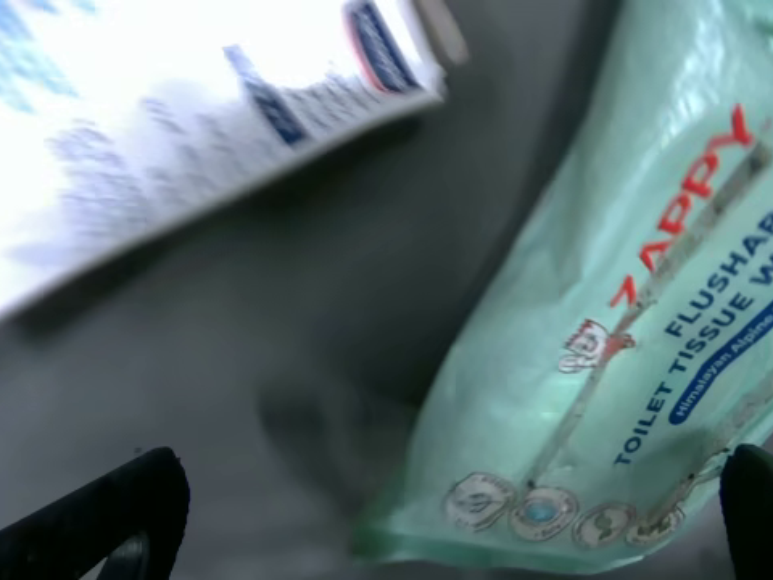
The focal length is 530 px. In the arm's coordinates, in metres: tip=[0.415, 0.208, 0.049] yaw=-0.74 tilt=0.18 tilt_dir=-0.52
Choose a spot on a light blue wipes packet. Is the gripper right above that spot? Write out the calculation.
Light blue wipes packet: at (754, 208)
Spot straight below the gripper: (451, 471)
Error right in the image ≈ 0.050 m
Error up in the image ≈ 0.048 m
Image right, in the arm's axes = (cos(yaw), sin(yaw)) = (cos(-0.74), sin(-0.74)) = (0.738, -0.674)
Image up, in the arm's axes = (-sin(yaw), cos(yaw)) = (0.674, 0.738)
Move = error right × image right + error up × image up = 0.050 × (0.738, -0.674) + 0.048 × (0.674, 0.738) = (0.069, 0.002) m
New position = tip + move = (0.415, 0.208) + (0.069, 0.002) = (0.484, 0.210) m
Length of the move = √(0.069² + 0.002²) = 0.069 m
Lined up (within 0.02 m)? 0.069 ≥ 0.02, so no
